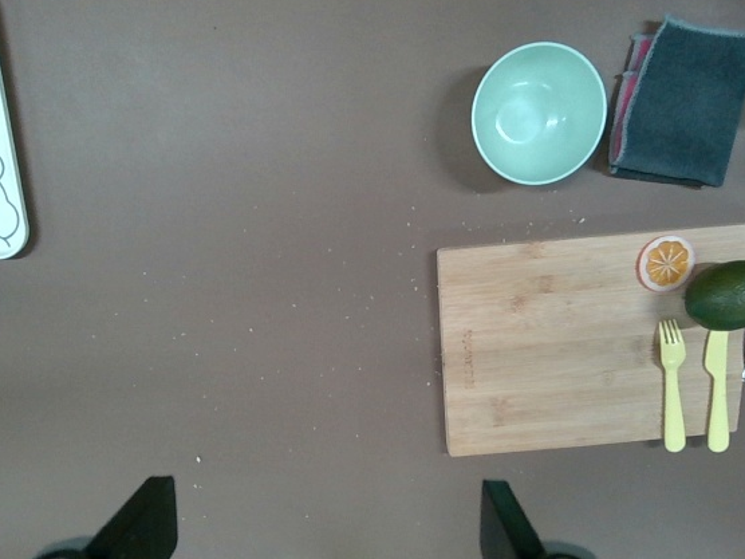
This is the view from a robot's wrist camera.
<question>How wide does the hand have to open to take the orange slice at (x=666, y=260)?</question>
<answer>58 millimeters.</answer>
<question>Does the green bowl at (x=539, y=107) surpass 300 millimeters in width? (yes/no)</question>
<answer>No.</answer>
